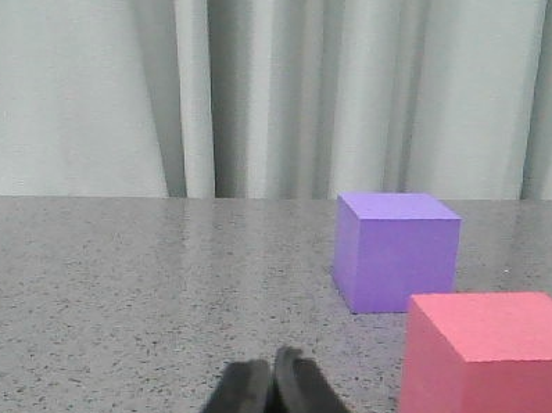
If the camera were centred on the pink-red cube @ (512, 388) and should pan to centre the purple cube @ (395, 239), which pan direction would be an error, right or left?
Right
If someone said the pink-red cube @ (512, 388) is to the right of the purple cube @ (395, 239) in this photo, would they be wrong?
No
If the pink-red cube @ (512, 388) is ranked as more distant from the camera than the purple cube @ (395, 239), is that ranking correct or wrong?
Wrong
